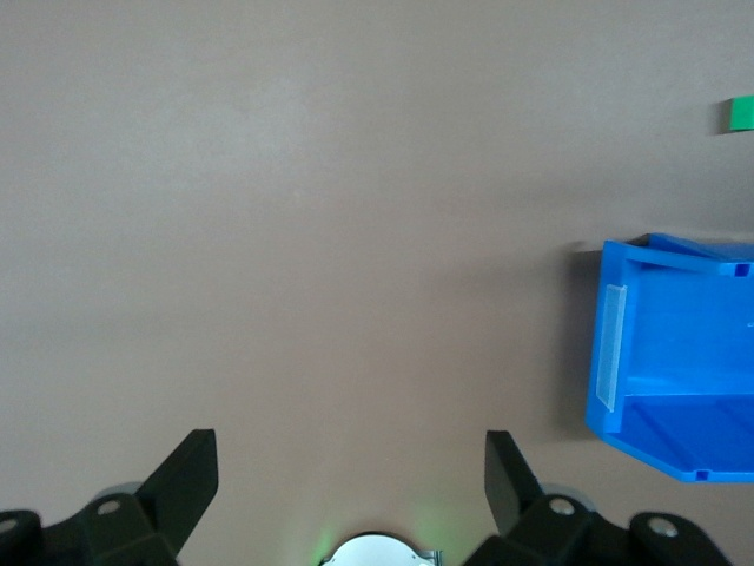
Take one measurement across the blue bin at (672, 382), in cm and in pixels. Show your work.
True span ≈ 26.3 cm
Edge pixels: (670, 236), (670, 474)
Span in pixels = 474 − 236 = 238 px
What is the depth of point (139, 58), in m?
0.524
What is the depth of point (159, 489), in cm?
11.5
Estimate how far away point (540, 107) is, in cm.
51.6
